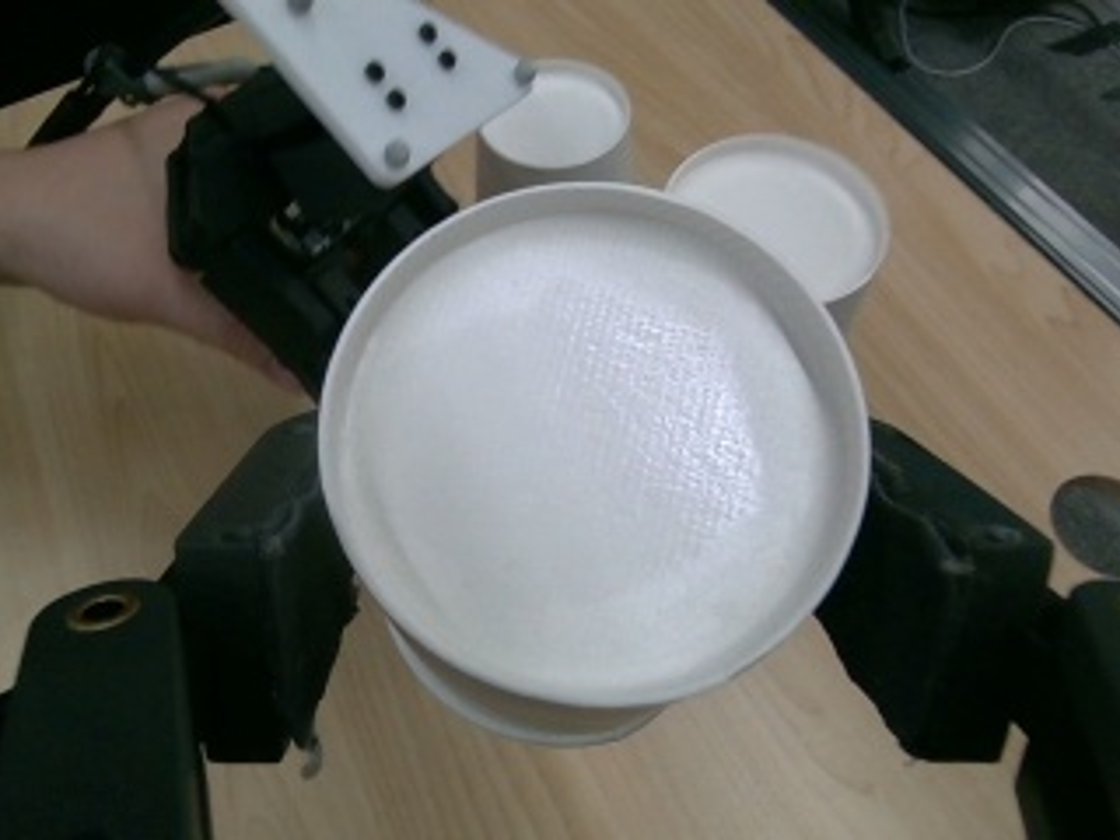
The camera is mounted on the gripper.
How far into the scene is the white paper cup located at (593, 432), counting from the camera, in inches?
It's 3.2 in away.
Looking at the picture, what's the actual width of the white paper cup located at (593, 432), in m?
Just about 0.056 m.
